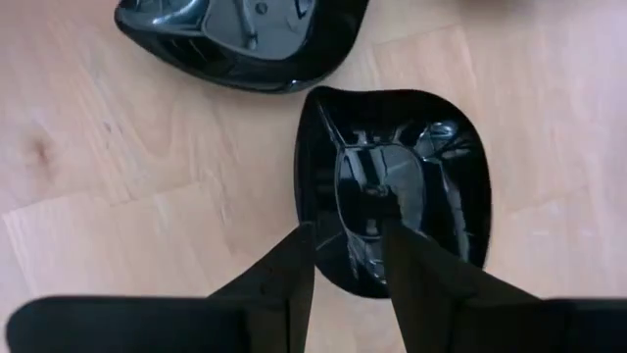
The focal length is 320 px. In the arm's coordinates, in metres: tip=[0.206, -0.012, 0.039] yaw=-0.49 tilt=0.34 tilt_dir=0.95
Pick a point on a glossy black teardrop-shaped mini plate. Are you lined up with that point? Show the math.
Glossy black teardrop-shaped mini plate: at (390, 163)
Spot straight below the gripper: (338, 224)
Offset right in the picture ≈ 0.021 m
Offset up in the picture ≈ 0.024 m
Picture right, in the arm's axes = (cos(yaw), sin(yaw)) = (cos(-0.49), sin(-0.49)) = (0.882, -0.471)
Picture up, in the arm's axes = (-sin(yaw), cos(yaw)) = (0.471, 0.882)
Move = offset right × picture right + offset up × picture up = 0.021 × (0.882, -0.471) + 0.024 × (0.471, 0.882) = (0.030, 0.011) m
Target = tip + move = (0.206, -0.012) + (0.030, 0.011) = (0.236, -0.001) m
Length of the move = √(0.030² + 0.011²) = 0.032 m
Lined up (within 0.02 m)? 0.032 ≥ 0.02, so no
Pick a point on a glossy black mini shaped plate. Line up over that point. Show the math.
Glossy black mini shaped plate: at (262, 45)
Spot straight below the gripper: (338, 224)
Offset right in the picture ≈ -0.031 m
Offset up in the picture ≈ 0.071 m
Picture right, in the arm's axes = (cos(yaw), sin(yaw)) = (cos(-0.49), sin(-0.49)) = (0.882, -0.471)
Picture up, in the arm's axes = (-sin(yaw), cos(yaw)) = (0.471, 0.882)
Move = offset right × picture right + offset up × picture up = -0.031 × (0.882, -0.471) + 0.071 × (0.471, 0.882) = (0.006, 0.077) m
Target = tip + move = (0.206, -0.012) + (0.006, 0.077) = (0.212, 0.065) m
Length of the move = √(0.006² + 0.077²) = 0.077 m
Lined up to begin with (within 0.02 m)? 0.077 ≥ 0.02, so no
